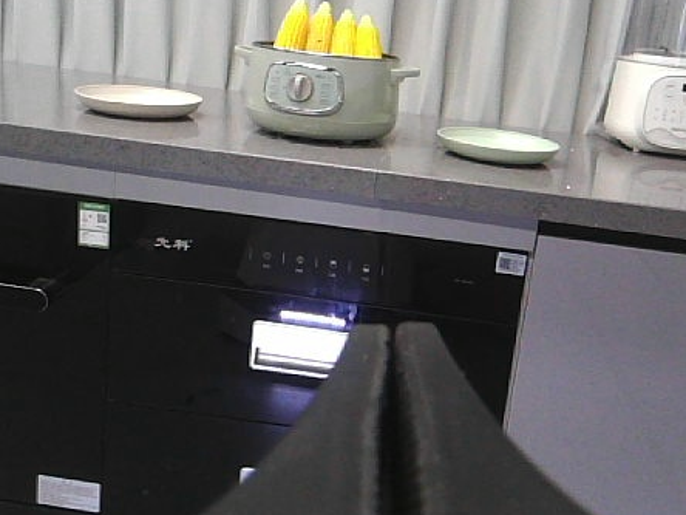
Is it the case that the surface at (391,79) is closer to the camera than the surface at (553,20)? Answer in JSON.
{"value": true}
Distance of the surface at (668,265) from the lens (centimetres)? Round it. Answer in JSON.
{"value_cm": 102}
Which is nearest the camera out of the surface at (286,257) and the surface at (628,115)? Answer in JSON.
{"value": "surface at (286,257)"}
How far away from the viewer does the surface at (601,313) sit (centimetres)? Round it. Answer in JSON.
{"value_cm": 105}
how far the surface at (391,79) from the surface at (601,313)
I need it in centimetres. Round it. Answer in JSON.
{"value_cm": 46}
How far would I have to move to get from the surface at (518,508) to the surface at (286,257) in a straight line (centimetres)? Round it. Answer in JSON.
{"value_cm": 103}
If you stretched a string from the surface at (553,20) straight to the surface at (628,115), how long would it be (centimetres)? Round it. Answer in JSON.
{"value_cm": 28}
